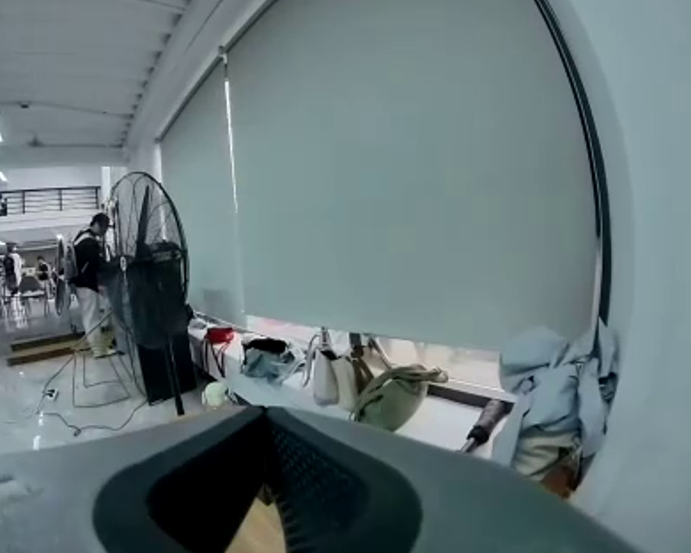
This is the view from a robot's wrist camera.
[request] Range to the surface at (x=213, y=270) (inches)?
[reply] 76.5 in
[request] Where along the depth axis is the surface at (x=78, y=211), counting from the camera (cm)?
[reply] 384.4 cm
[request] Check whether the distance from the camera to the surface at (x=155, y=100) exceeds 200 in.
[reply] no
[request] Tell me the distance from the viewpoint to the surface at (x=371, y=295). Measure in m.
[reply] 1.157 m
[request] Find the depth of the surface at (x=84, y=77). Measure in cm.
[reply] 131.4 cm
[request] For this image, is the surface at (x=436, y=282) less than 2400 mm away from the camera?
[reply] yes
